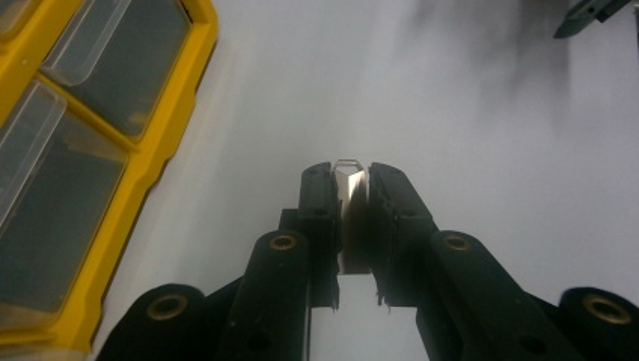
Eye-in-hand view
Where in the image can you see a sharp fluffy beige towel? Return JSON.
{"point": null}
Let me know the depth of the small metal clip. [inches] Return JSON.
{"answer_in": 3.7}
